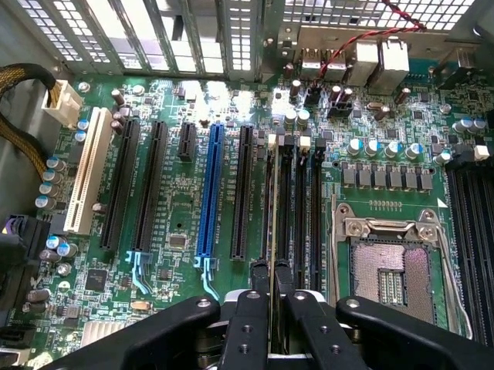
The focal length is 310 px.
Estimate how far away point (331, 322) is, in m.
0.09
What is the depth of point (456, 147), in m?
0.21
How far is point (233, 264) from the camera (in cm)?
19.1
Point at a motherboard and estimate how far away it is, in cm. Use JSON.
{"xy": [225, 176], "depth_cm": 20.7}
